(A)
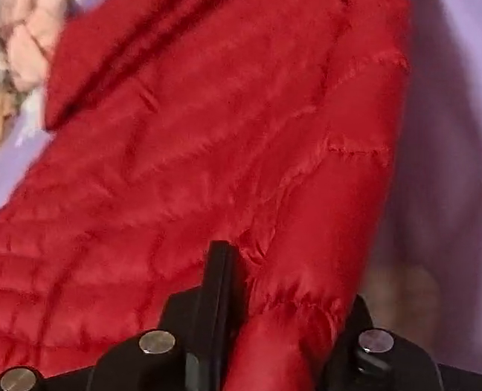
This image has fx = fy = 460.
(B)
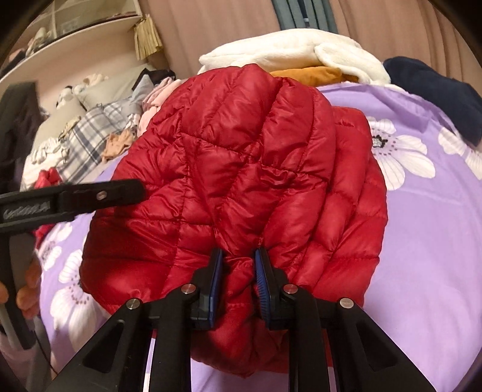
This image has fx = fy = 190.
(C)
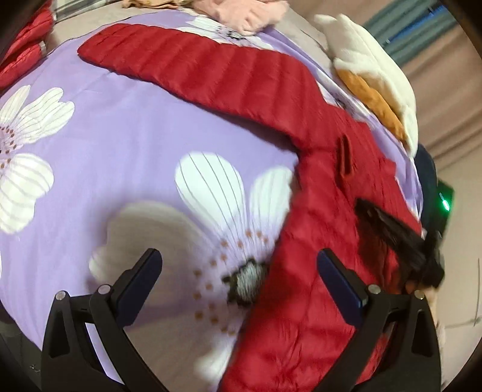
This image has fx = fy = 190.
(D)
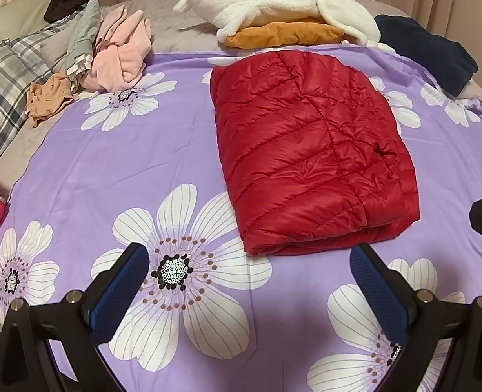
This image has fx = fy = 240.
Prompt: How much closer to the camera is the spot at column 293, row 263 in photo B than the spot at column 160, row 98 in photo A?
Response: 18.5 cm

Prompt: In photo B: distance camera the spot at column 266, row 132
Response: 10.4 cm

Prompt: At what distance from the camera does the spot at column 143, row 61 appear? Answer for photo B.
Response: 109.0 cm

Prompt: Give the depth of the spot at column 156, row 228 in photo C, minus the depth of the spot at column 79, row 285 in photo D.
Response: -13.1 cm

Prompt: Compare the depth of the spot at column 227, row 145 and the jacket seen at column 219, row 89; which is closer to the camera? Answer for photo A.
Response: the spot at column 227, row 145

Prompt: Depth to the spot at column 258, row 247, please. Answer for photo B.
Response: 11.2 cm

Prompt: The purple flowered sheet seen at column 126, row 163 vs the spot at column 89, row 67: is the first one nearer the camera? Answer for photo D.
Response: yep

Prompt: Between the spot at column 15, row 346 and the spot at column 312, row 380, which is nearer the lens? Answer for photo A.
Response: the spot at column 312, row 380

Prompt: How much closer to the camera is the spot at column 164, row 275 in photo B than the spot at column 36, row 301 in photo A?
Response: 12.2 cm

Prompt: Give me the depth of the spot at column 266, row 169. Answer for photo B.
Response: 10.5 cm

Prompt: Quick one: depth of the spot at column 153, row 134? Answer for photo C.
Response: 14.9 cm

